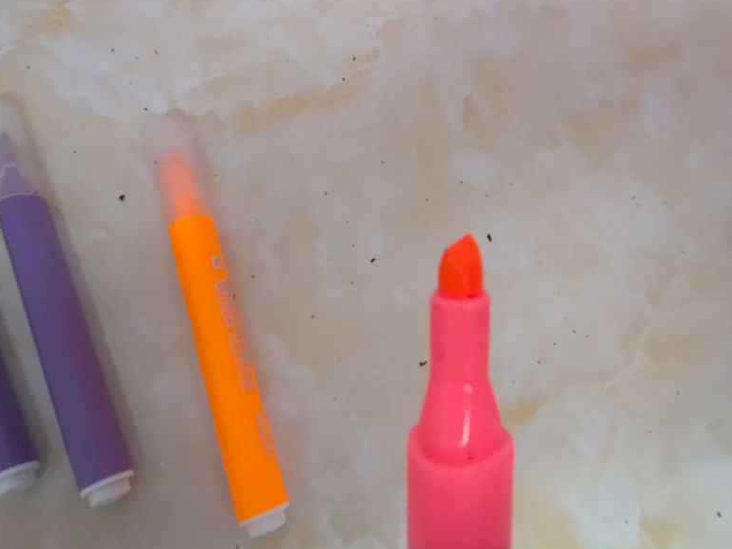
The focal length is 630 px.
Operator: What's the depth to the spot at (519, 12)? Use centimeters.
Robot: 24.7
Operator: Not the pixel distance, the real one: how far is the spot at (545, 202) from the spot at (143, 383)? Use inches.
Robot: 6.0
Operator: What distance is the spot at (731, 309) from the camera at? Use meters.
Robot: 0.218
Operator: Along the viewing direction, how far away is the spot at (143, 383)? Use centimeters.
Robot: 22.6
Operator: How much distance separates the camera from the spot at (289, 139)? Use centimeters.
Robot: 24.1
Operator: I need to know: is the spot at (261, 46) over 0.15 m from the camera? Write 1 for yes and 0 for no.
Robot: 1
